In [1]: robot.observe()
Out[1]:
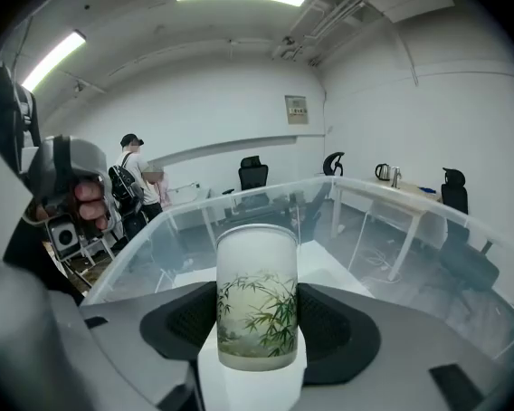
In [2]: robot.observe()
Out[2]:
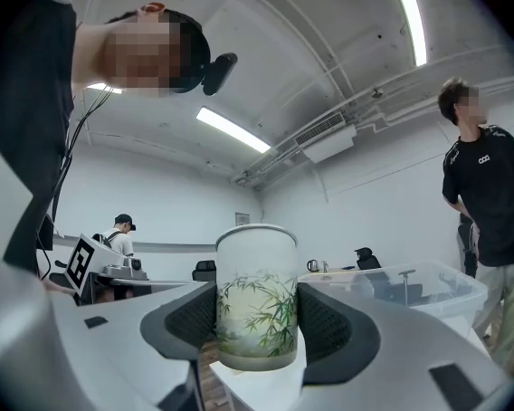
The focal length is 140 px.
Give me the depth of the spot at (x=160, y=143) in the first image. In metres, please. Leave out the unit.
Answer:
1.83
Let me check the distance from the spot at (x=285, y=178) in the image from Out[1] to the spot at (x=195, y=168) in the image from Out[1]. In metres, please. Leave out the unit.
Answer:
1.68
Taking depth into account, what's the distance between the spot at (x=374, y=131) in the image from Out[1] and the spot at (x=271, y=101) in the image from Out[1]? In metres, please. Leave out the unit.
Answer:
1.76
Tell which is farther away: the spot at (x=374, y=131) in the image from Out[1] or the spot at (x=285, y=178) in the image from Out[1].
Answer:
spot at (x=285, y=178) in the image from Out[1]
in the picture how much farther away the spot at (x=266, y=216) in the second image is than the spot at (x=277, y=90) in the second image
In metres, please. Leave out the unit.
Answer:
1.95
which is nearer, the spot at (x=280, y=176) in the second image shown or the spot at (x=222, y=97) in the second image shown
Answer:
spot at (x=222, y=97) in the second image shown
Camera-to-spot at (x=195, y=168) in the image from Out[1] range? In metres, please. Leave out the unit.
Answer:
2.13
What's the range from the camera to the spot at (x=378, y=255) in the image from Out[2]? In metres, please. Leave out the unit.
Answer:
1.75
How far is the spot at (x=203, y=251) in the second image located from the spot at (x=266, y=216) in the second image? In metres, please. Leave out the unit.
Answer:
1.93
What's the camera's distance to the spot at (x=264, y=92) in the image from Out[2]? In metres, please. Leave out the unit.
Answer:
1.84
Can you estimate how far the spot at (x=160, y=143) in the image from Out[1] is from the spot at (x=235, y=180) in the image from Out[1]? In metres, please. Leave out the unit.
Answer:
1.39
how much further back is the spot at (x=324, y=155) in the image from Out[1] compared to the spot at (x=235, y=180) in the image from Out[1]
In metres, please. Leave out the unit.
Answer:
0.39
